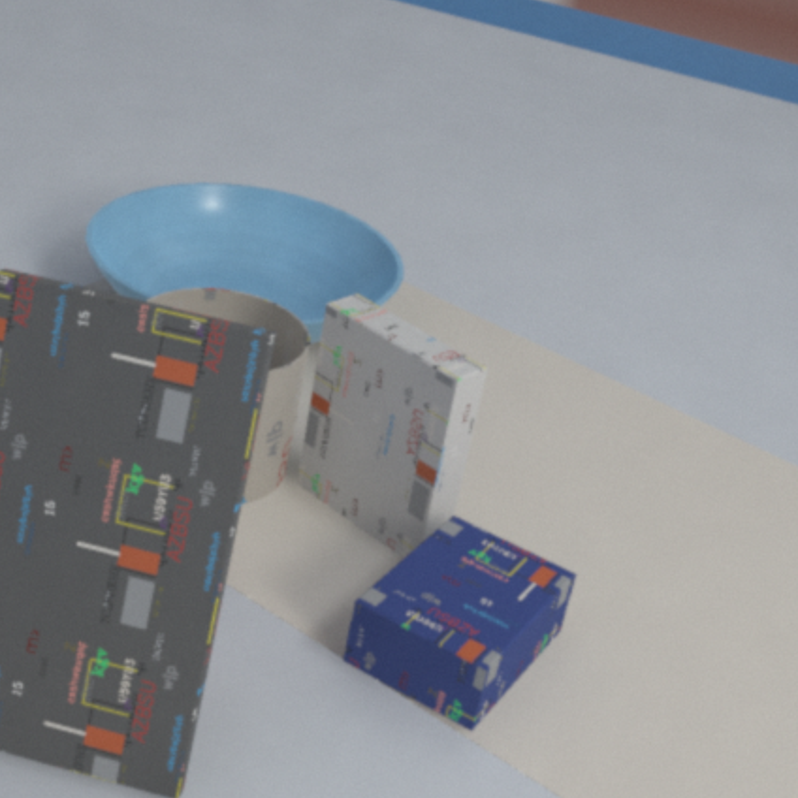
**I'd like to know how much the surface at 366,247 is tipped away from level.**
57°

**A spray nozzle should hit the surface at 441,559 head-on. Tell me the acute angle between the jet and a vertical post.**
0°

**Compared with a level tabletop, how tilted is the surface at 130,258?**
40°

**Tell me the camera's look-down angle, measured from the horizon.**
30°

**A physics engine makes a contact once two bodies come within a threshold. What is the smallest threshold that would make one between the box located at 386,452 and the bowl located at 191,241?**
7 cm

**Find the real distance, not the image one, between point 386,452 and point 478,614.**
9 cm

